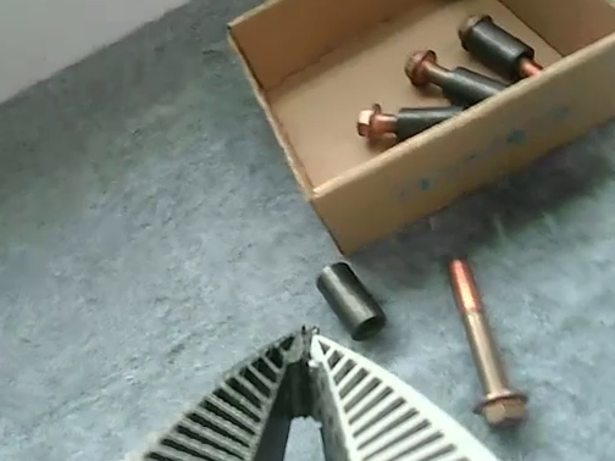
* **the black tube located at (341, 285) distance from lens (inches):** 10
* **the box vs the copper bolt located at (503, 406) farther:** box
